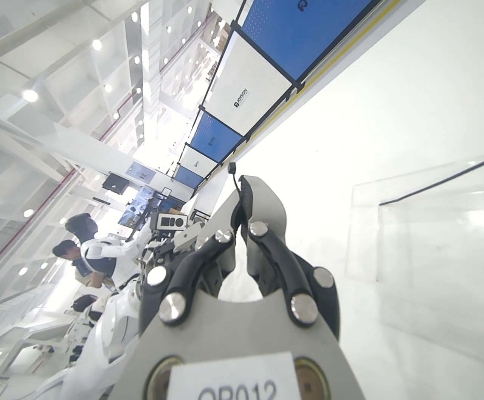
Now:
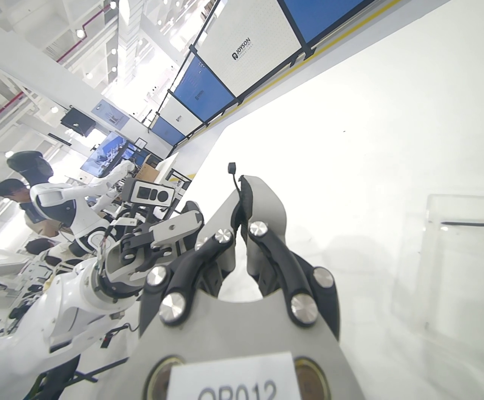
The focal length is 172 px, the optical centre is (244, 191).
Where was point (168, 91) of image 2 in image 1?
[185, 143]
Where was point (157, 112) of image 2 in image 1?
[178, 162]
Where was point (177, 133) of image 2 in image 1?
[196, 177]
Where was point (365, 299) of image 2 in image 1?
[340, 276]
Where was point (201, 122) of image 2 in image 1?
[216, 163]
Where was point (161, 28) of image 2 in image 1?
[175, 97]
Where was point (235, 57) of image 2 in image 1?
[237, 105]
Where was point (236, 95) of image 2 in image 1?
[243, 134]
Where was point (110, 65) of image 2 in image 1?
[138, 133]
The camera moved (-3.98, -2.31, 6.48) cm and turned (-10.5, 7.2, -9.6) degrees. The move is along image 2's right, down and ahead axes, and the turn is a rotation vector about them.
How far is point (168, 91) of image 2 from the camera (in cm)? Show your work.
Same point in image 1: (185, 143)
Lens distortion: small
Corrected for the turn = (185, 143) rotated by (10.5, -7.2, 9.6) degrees = (167, 90)
Shift in x = 167 − 168 = -1 px, too small to triangulate
Depth ≈ 359.8 cm
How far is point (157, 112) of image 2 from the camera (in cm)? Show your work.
Same point in image 1: (178, 162)
Lens distortion: small
Corrected for the turn = (178, 162) rotated by (10.5, -7.2, 9.6) degrees = (157, 111)
Shift in y = 111 − 112 = -1 px, too small to triangulate
Depth ≈ 423.1 cm
